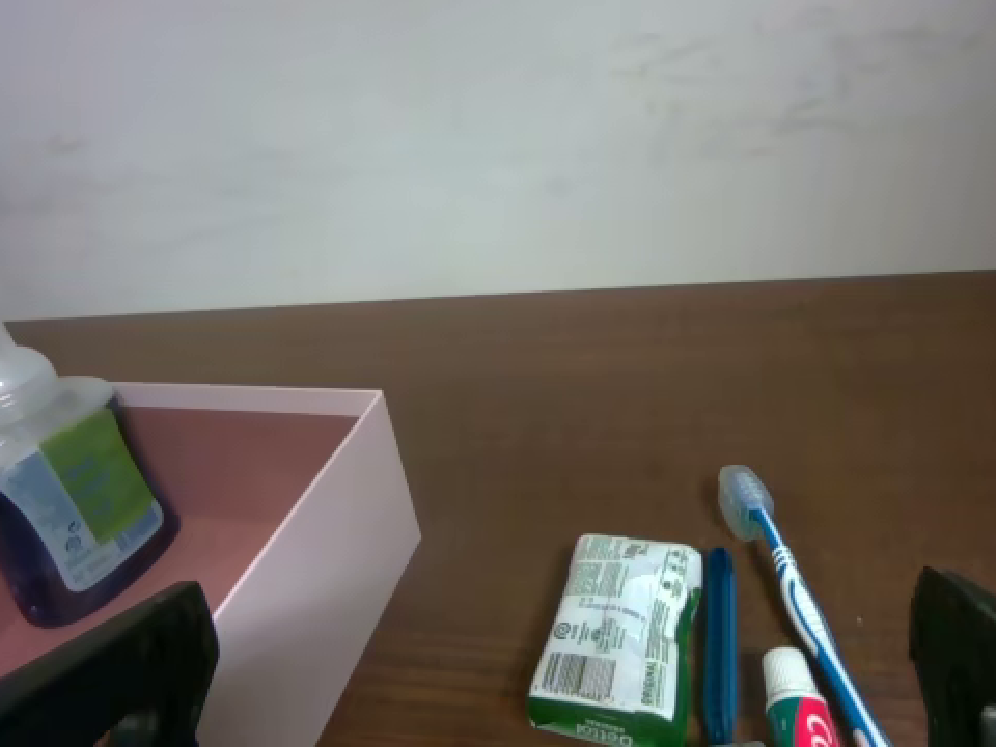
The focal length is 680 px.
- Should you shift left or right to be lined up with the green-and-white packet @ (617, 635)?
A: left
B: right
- B
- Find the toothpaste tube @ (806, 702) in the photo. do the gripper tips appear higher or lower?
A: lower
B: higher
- B
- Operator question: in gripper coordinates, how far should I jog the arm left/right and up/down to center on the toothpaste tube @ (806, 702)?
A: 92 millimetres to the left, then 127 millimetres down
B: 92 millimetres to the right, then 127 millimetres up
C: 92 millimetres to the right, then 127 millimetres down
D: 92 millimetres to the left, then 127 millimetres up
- C
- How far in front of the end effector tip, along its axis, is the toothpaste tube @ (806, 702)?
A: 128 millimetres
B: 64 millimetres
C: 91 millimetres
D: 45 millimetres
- C
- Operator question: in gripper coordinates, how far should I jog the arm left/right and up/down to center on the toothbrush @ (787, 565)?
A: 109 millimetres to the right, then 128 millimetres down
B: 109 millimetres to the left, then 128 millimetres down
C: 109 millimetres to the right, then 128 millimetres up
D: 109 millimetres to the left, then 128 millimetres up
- A
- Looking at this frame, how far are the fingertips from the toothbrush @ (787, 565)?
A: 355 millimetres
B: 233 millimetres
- B
